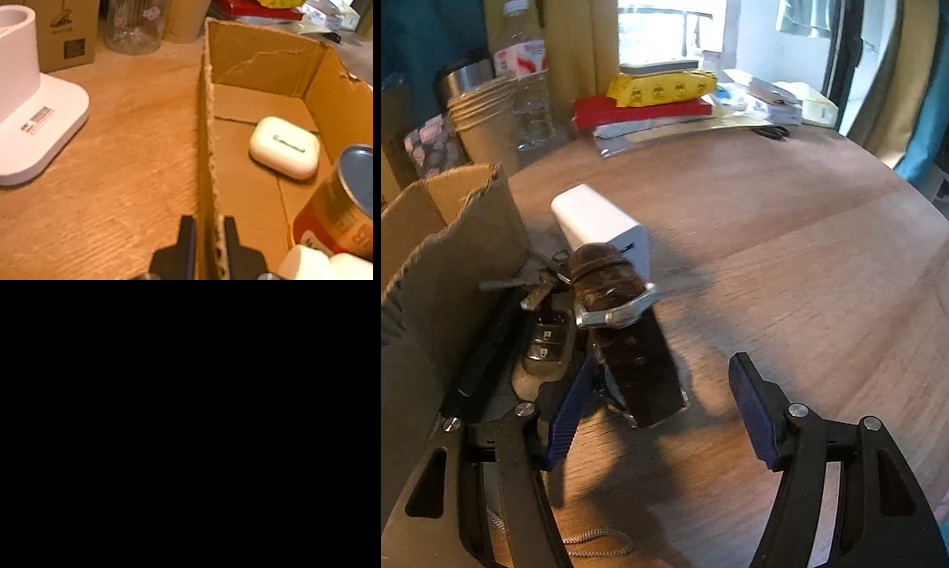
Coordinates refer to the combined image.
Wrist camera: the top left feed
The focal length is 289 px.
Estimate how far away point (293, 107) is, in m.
0.27
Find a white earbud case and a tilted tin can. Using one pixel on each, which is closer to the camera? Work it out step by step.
White earbud case: at (284, 146), depth ≈ 19.7 cm
Tilted tin can: at (360, 202), depth ≈ 11.5 cm
Comparison: 11.5 < 19.7
Answer: tilted tin can
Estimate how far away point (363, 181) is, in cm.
12.4
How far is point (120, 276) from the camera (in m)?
0.13
